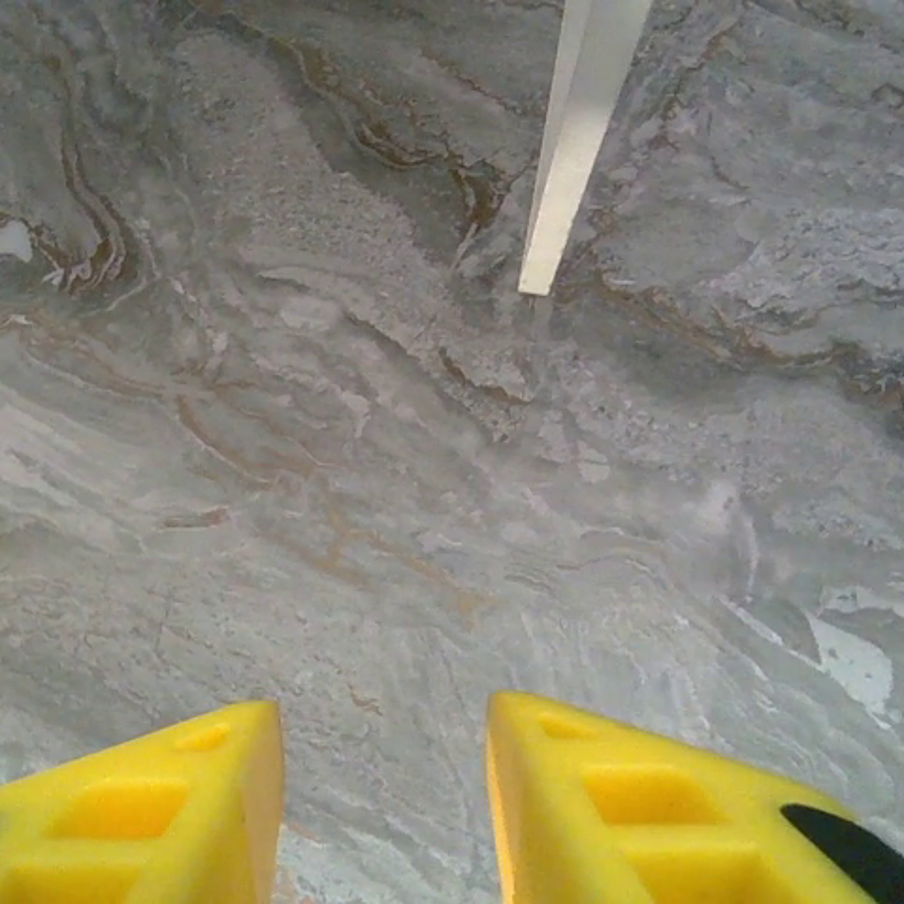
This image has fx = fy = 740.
To have my jaws aim straight at the thin white leg near (603,29), which way in my camera view: up or down?
Answer: Up
Left or right of the claw is the thin white leg near (603,29)?
Answer: Right
After a 20 centimeters push forward along its pointing axis, is the end effector still shy of the thin white leg near (603,29)?
Answer: No
